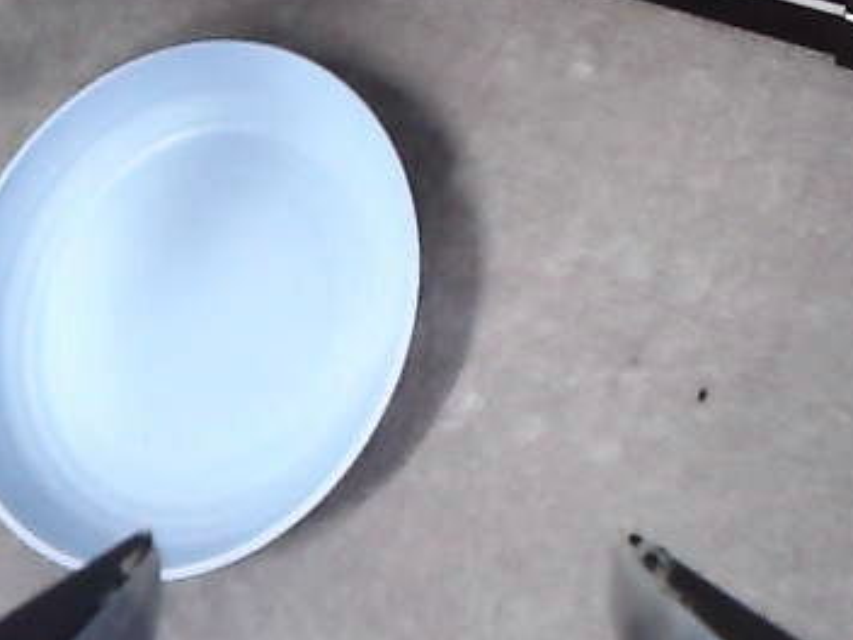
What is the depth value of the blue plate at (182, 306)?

17 in, roughly.

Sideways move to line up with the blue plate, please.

About 3 in left.

